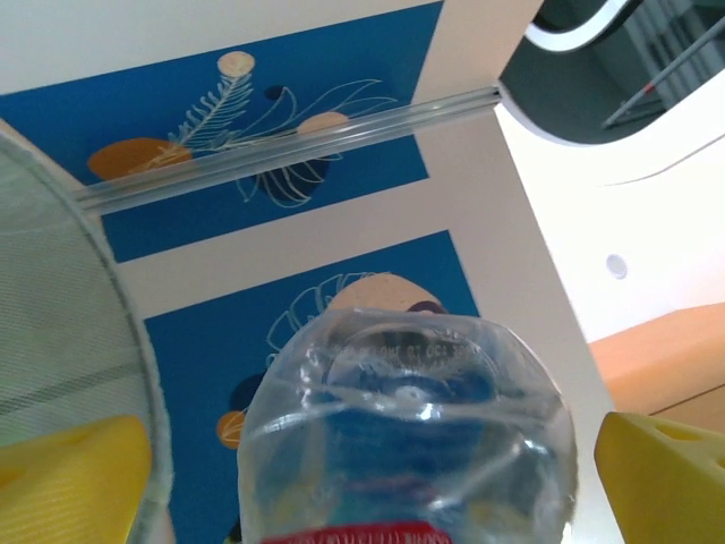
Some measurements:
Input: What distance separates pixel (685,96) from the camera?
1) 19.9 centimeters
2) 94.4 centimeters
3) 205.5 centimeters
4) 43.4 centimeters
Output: 3
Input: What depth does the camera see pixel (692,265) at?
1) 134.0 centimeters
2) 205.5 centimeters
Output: 2
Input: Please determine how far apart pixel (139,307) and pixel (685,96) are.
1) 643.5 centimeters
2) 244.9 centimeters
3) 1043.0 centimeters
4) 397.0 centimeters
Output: 2
